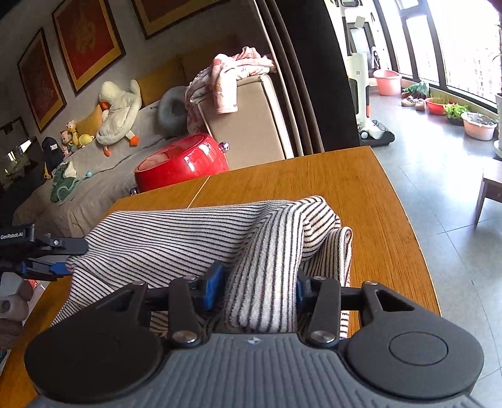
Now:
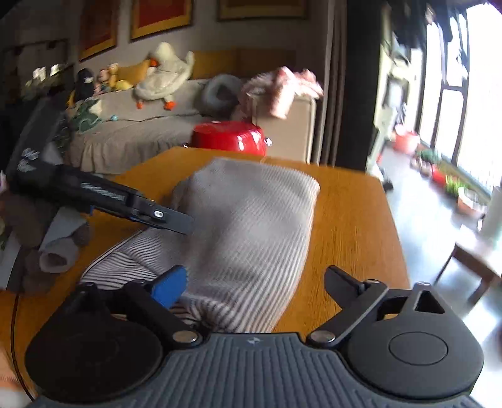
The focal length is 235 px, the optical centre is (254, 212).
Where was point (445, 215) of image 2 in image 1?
[456, 144]
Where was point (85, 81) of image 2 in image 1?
[52, 148]
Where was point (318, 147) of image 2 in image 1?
[294, 127]
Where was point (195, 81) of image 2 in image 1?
[148, 107]
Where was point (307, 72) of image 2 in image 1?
[246, 50]
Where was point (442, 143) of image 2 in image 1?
[424, 71]
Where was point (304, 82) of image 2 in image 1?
[246, 61]
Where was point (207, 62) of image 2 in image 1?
[154, 83]
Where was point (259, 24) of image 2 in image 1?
[188, 24]
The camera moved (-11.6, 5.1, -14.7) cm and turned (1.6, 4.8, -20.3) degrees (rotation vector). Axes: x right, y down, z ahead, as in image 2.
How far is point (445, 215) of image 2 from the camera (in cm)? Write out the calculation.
Match in image 1: (456, 144)
Lens distortion: too large to triangulate
Estimated depth ≈ 141.0 cm
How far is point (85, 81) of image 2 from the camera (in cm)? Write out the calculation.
Match in image 1: (52, 148)
Lens distortion: too large to triangulate
Estimated depth ≈ 169.6 cm
